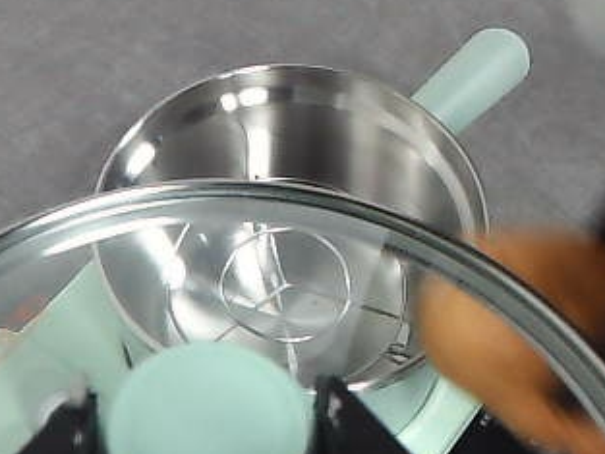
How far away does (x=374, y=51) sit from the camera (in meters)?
0.59

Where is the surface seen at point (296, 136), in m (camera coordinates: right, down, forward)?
(-0.003, -0.041, 0.392)

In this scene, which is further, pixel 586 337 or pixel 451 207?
pixel 451 207

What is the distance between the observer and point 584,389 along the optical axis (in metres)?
0.17

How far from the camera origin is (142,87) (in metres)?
0.56

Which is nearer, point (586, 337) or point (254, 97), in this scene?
point (586, 337)

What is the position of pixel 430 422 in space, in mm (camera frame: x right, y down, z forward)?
(55, 85, 394)

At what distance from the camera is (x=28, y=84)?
56.0 cm

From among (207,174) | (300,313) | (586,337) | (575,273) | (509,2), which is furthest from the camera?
(509,2)

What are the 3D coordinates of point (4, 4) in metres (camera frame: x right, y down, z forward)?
(-0.209, -0.157, 0.597)

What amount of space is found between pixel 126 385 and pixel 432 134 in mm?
280

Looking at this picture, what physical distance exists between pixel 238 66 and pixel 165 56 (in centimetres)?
5.0

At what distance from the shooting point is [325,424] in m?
0.11

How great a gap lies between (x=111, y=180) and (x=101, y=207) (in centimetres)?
16.8

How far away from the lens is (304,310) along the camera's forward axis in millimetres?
350

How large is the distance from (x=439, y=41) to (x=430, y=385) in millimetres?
279

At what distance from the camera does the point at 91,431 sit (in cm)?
10.6

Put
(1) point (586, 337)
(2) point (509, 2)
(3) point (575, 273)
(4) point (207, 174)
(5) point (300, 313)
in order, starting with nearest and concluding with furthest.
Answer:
(1) point (586, 337) < (3) point (575, 273) < (5) point (300, 313) < (4) point (207, 174) < (2) point (509, 2)

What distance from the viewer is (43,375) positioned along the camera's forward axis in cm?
18.1

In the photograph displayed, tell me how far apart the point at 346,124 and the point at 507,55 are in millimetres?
93

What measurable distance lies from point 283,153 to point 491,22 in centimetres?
27.1

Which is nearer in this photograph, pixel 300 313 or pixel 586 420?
pixel 586 420

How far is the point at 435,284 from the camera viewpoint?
19.1cm
